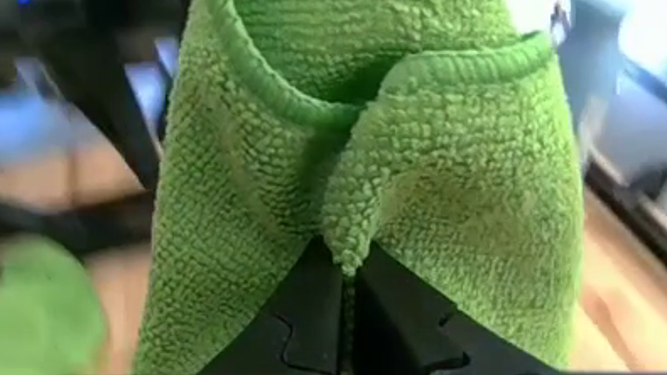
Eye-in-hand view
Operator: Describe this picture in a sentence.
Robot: A fluffy green cloth with a stitched edge hangs close to the camera, pinched between dark gripper fingers, with a blurry background that includes a light wooden-looking surface and another green shape at the lower left.
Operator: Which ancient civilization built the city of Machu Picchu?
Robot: The Inca built Machu Picchu in the 15th century, in what is now Peru.
Operator: Does the surface at [404, 348] fall at a range of less than 3 cm from the camera?
Robot: no
Operator: please estimate depth for the surface at [169, 365]
I need it in cm.
Robot: around 11.8 cm
Operator: The surface at [335, 274] or the surface at [662, 81], which one's closer?
Robot: the surface at [335, 274]
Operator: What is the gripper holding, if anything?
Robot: It is pinching a green, fluffy cloth between its dark fingers.
Operator: At what distance from the camera does the point seen at [372, 134] appear, in cm?
Robot: around 9.6 cm
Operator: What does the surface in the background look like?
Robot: It is blurry, but it looks like a light brown, wood-coloured surface.
